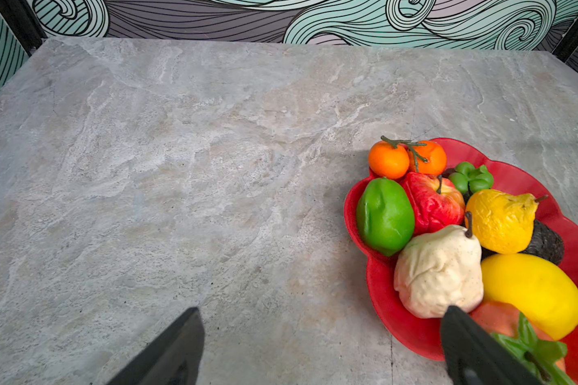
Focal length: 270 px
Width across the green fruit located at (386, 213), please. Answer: It measures about 5.4 centimeters.
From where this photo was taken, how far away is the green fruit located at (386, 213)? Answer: About 24.2 centimeters from the camera.
